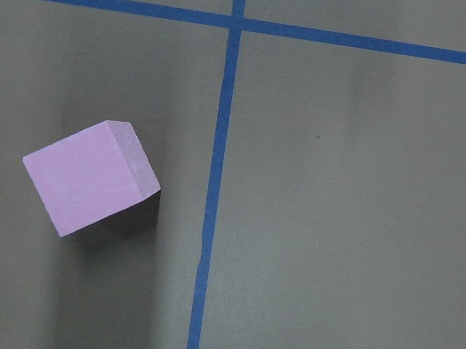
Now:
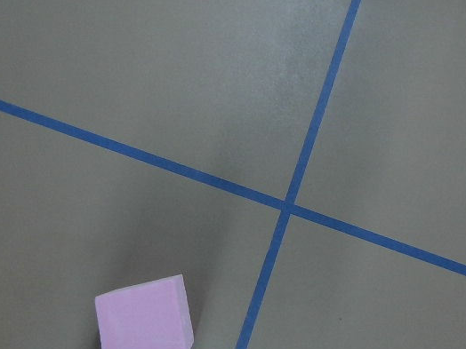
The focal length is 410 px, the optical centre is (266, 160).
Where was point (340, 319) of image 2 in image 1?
[318, 138]
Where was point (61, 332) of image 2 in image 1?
[18, 207]
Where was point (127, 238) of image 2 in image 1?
[57, 94]
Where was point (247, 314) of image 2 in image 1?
[214, 152]
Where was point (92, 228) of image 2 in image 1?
[13, 91]
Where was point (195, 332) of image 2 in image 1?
[161, 180]
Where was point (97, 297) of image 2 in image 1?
[25, 158]
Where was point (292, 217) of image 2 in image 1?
[243, 33]
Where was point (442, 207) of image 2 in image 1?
out of view
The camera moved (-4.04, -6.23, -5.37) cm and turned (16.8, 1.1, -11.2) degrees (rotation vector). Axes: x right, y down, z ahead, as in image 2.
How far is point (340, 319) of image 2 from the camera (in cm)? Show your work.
Same point in image 1: (318, 138)
Lens distortion: small
Without the rotation = (318, 138) rotated by (-16.8, -1.1, 11.2) degrees = (303, 270)
Disparity in y = 270 - 319 = -49 px
Pixels from centre = 270 - 160 = 110 px
Depth = (focal length × move down - pixels from centre × move ahead) / disparity = (410 × (-6.23) - 110 × (-5.37)) / (-49) = (-2554.3 - (-590.7)) / (-49) = -1963.6 / (-49) = 40.1 cm
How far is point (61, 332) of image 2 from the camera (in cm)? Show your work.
Same point in image 1: (18, 207)
Lens distortion: small
Without the rotation = (18, 207) rotated by (-16.8, -1.1, 11.2) degrees = (-26, 281)
Disparity in x = -26 - 61 = -87 px
Pixels from centre = -26 - 266 = -292 px
Depth = (focal length × move right - pixels from centre × move ahead) / disparity = (410 × (-4.04) - (-292) × (-5.37)) / (-87) = (-1656.4 - 1568.04) / (-87) = -3224.44 / (-87) = 37.1 cm
